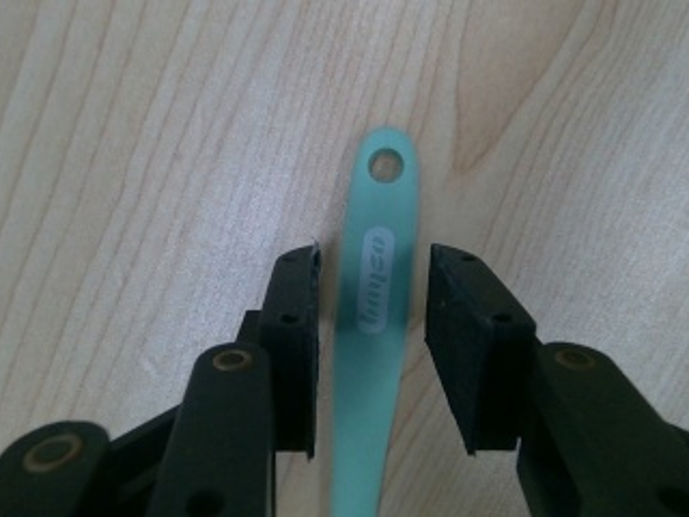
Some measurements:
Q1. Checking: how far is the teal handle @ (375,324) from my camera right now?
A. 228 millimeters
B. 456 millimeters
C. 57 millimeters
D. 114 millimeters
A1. D.

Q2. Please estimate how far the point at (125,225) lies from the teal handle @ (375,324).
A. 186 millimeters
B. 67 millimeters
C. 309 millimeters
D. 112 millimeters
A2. B.

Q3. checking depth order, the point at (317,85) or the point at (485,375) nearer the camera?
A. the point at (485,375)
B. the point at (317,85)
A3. A.

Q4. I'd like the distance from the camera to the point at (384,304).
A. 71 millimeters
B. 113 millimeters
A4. B.

